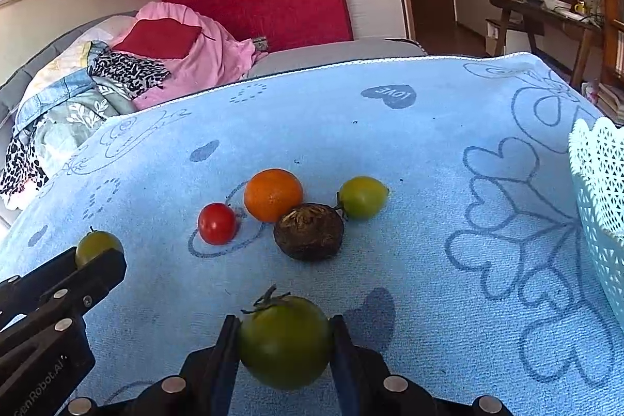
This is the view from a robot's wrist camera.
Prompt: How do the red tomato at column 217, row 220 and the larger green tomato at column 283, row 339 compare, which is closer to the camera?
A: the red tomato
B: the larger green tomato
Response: B: the larger green tomato

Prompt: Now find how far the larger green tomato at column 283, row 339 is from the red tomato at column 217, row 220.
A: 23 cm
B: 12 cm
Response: B: 12 cm

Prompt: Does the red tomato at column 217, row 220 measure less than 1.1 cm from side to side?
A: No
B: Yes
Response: A: No

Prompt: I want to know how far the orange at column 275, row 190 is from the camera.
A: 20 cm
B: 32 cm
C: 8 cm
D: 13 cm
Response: A: 20 cm

